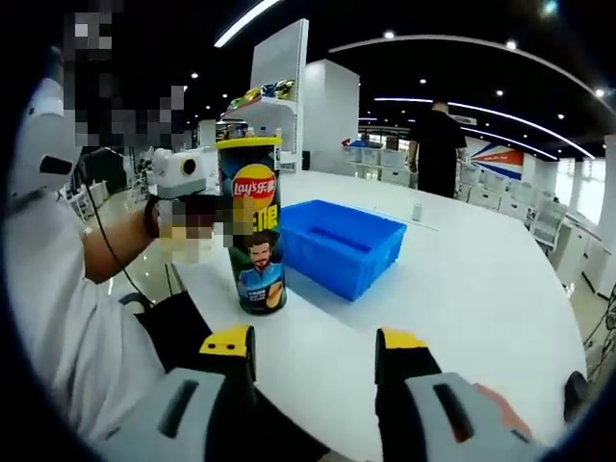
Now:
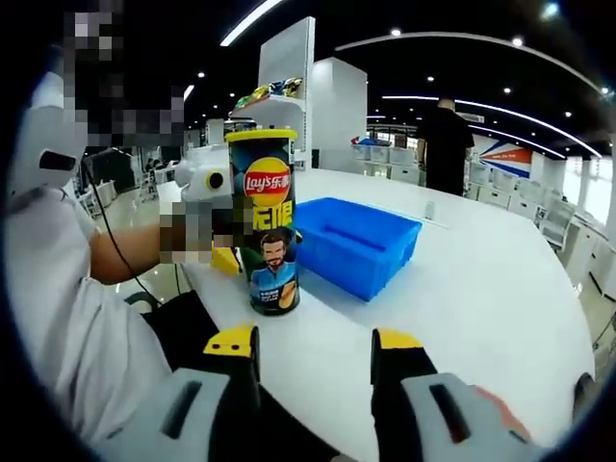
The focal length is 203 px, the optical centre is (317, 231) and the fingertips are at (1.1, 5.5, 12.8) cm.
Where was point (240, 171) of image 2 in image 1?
[228, 177]
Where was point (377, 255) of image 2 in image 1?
[362, 256]
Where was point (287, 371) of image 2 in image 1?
[276, 369]
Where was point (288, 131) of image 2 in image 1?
[274, 138]
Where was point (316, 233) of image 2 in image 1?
[302, 235]
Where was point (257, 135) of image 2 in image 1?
[244, 143]
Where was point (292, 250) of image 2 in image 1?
[277, 252]
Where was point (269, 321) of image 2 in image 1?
[258, 321]
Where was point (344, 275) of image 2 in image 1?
[329, 276]
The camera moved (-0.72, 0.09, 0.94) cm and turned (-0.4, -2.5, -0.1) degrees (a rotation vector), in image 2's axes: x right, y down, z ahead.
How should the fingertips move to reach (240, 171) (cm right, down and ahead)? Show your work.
Same point in image 1: (228, 177)
Lens distortion: small
With the camera's turn undone = (228, 177) rotated by (0.4, 2.5, 0.1) degrees = (238, 176)
Parallax in y = 176 - 171 = 5 px, too small to triangulate
Depth by eye ≈ 16.3 cm
Right of the camera ≈ -6.8 cm
Down from the camera ≈ -5.3 cm
From the fingertips = (right, down, depth) - fingertips = (-6.8, -5.3, 16.3) - (1.1, 5.5, 12.8) = (-7.9, -10.8, 3.5) cm
Is that point where the fingertips would close? no
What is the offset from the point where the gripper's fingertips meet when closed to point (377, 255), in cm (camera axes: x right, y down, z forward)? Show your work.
Same point in image 1: (362, 256)
Lens distortion: small
With the camera's turn undone = (362, 256) rotated by (0.4, 2.5, 0.1) degrees = (371, 255)
Parallax in x = 371 - 377 = -6 px, too small to triangulate
Depth by eye ≈ 22.8 cm
Right of the camera ≈ 7.0 cm
Down from the camera ≈ 2.8 cm
From the fingertips = (right, down, depth) - fingertips = (7.0, 2.8, 22.8) - (1.1, 5.5, 12.8) = (5.9, -2.7, 10.0) cm
Is that point where the fingertips would close? no
